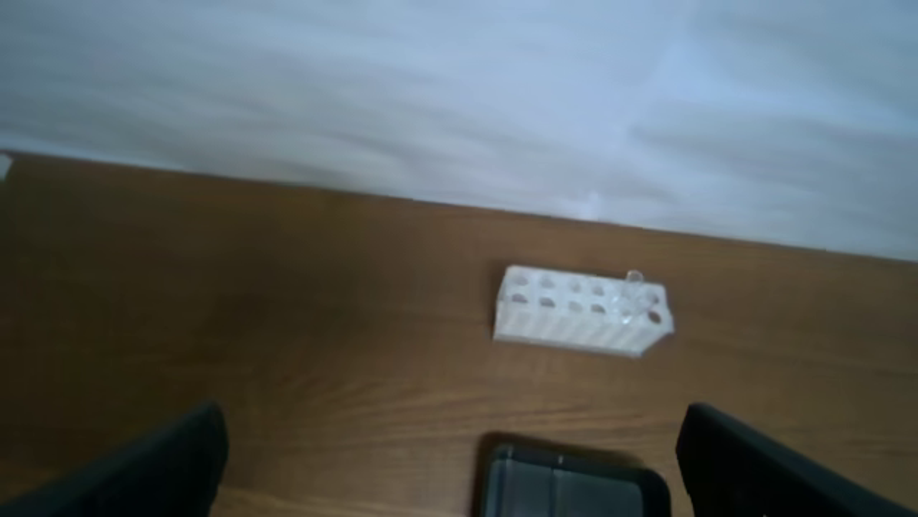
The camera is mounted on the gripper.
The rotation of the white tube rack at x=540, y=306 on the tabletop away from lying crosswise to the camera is 7°.
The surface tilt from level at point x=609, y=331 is 87°.
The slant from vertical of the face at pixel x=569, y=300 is 79°.
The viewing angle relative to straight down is 30°.
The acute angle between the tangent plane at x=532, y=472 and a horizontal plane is 4°.
